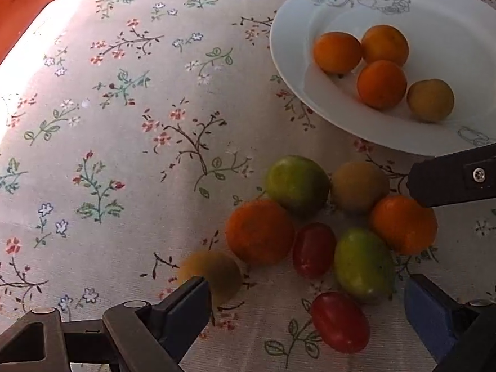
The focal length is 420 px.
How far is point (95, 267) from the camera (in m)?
0.194
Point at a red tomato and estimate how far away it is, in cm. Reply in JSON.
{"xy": [341, 323], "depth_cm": 16.7}
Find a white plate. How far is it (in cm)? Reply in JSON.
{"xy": [463, 43], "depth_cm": 30.1}
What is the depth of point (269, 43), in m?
0.271
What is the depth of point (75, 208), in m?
0.213
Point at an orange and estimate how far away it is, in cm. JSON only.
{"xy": [400, 221], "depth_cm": 18.9}
